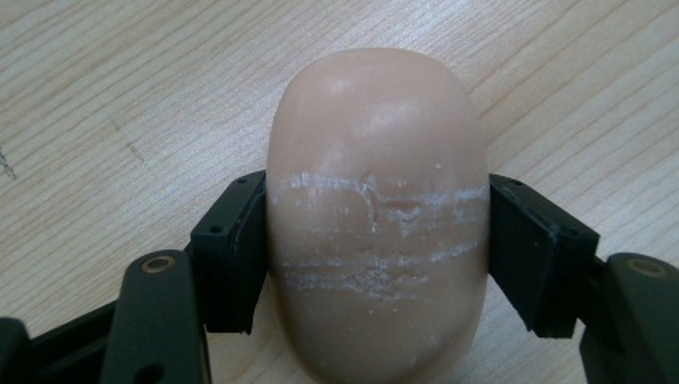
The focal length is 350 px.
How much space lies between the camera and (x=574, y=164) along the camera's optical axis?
106mm

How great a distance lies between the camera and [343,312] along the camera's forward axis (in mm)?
74

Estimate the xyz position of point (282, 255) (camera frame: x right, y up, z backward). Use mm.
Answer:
(-13, -14, -79)

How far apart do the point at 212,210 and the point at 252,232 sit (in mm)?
10

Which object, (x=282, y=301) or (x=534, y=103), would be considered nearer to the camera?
(x=282, y=301)

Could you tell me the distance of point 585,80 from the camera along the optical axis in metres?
0.10

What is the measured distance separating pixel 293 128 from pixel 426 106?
0.099ft

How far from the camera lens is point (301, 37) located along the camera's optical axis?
10.3 cm

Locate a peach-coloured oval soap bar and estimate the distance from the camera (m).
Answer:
(377, 120), 0.075 m

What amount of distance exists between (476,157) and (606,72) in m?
0.06

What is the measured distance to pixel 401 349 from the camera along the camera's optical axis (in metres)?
0.07

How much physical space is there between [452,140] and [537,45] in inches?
2.11

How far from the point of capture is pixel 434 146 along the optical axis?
0.247ft

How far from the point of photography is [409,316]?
7.4cm

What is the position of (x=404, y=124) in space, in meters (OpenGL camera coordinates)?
(0.014, 0.015, -0.075)

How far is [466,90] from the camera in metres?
0.10

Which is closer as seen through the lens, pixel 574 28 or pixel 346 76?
pixel 346 76

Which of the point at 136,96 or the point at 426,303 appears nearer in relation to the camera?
the point at 426,303
